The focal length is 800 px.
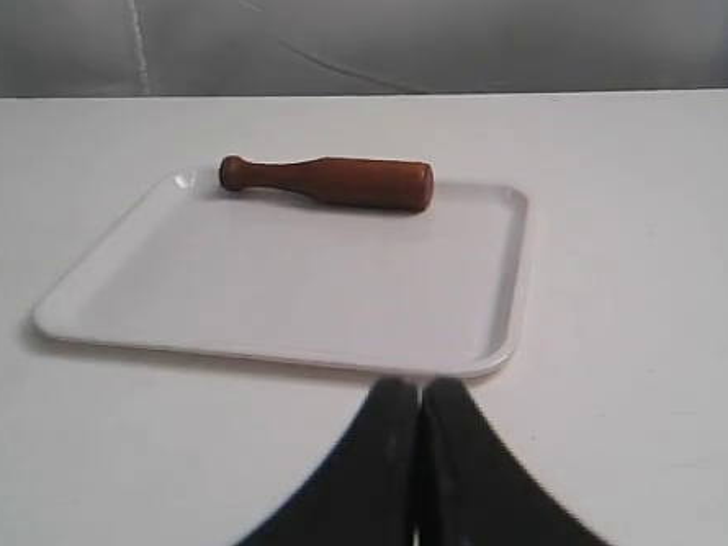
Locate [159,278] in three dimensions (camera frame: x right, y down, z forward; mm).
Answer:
(-123, 3, 494)

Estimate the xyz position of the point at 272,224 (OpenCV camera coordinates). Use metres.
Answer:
(-0.061, -0.032, 0.539)

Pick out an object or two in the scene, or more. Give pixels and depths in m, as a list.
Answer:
- tray (280, 295): 0.471 m
- pestle (329, 183): 0.547 m

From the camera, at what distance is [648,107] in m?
0.661

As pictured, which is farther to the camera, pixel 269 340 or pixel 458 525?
pixel 269 340

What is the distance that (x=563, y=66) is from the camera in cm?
77.6

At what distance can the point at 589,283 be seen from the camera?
0.459 meters

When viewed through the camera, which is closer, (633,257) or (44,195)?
(633,257)

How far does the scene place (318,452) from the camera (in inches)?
14.51

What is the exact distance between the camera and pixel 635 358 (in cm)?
40.4

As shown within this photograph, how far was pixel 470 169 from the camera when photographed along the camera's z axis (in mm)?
588

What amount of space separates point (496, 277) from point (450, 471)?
39.1 centimetres

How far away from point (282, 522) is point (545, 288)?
399 mm

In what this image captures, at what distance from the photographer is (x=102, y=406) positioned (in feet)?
1.328

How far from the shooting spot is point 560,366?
1.321ft

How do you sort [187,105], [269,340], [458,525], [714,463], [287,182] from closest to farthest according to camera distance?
[458,525] < [714,463] < [269,340] < [287,182] < [187,105]

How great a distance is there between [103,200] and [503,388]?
333 mm

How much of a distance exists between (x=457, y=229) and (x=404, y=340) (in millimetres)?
118
